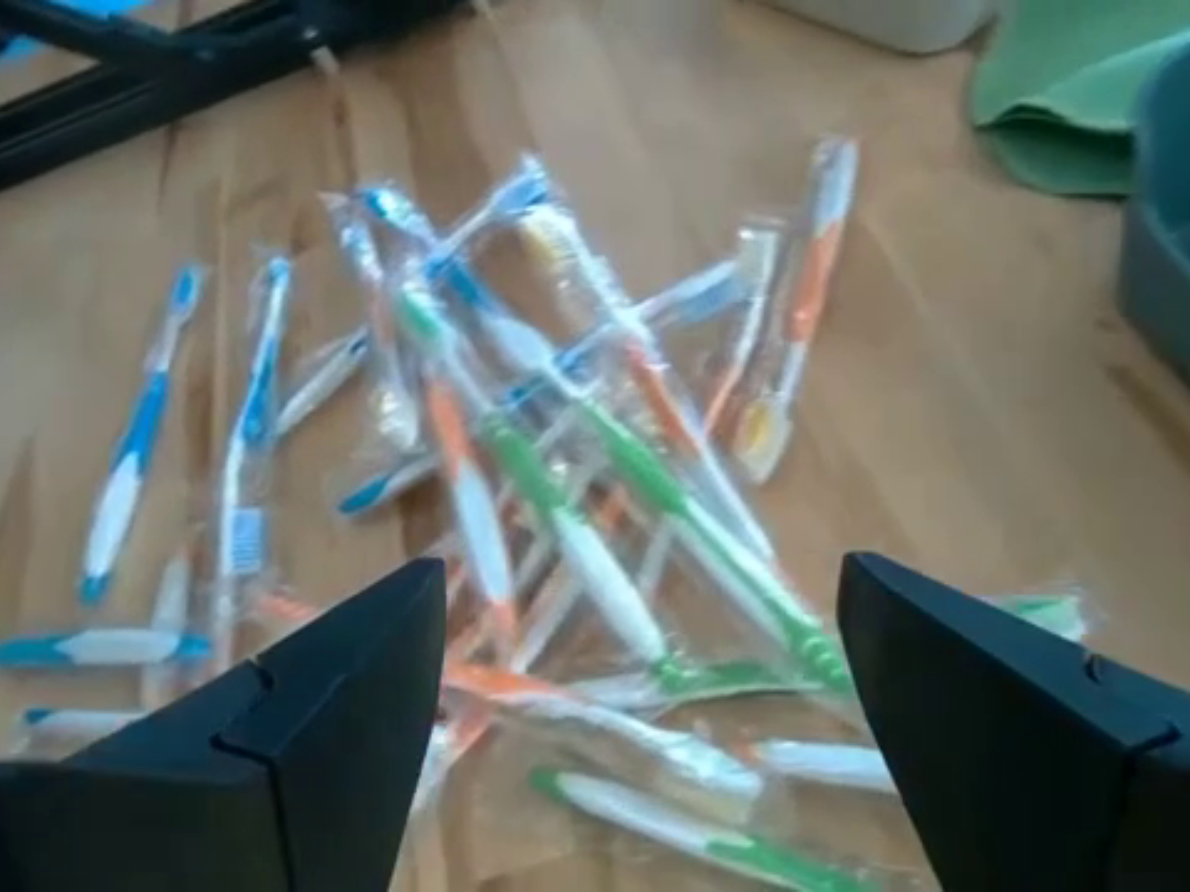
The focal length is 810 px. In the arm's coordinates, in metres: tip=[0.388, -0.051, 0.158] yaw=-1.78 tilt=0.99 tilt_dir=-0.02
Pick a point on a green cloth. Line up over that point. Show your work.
Green cloth: at (1074, 53)
Going straight down, the gripper lands at: (769, 803)
Error right in the image ≈ 0.168 m
Error up in the image ≈ 0.284 m
Image right, in the arm's axes = (cos(yaw), sin(yaw)) = (cos(-1.78), sin(-1.78)) = (-0.208, -0.978)
Image up, in the arm's axes = (-sin(yaw), cos(yaw)) = (0.978, -0.208)
Move = error right × image right + error up × image up = 0.168 × (-0.208, -0.978) + 0.284 × (0.978, -0.208) = (0.243, -0.223) m
Target = tip + move = (0.388, -0.051) + (0.243, -0.223) = (0.631, -0.274) m
Distance to move = √(0.243² + (-0.223)²) = 0.330 m
Lined up before the move (within 0.02 m)? 0.330 ≥ 0.02, so no
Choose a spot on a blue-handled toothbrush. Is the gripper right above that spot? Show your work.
Blue-handled toothbrush: at (132, 454)
Going straight down, the gripper lands at: (769, 803)
Error right in the image ≈ -0.271 m
Error up in the image ≈ 0.162 m
Image right, in the arm's axes = (cos(yaw), sin(yaw)) = (cos(-1.78), sin(-1.78)) = (-0.208, -0.978)
Image up, in the arm's axes = (-sin(yaw), cos(yaw)) = (0.978, -0.208)
Move = error right × image right + error up × image up = -0.271 × (-0.208, -0.978) + 0.162 × (0.978, -0.208) = (0.215, 0.231) m
Target = tip + move = (0.388, -0.051) + (0.215, 0.231) = (0.603, 0.180) m
Distance to move = √(0.215² + 0.231²) = 0.316 m
Lined up (within 0.02 m)? 0.316 ≥ 0.02, so no
